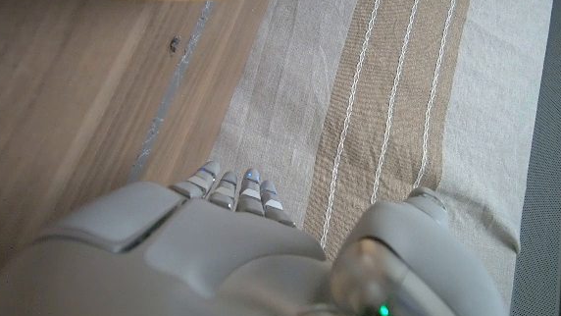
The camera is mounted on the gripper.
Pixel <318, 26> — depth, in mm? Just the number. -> 572
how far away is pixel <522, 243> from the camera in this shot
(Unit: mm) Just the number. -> 557
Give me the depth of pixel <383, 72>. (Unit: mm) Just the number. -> 573
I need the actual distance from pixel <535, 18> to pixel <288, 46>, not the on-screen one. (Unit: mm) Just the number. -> 801
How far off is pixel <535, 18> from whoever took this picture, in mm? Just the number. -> 665
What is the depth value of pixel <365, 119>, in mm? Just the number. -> 547
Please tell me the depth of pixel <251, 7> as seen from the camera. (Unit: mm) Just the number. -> 435
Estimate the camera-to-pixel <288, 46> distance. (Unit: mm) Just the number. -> 557
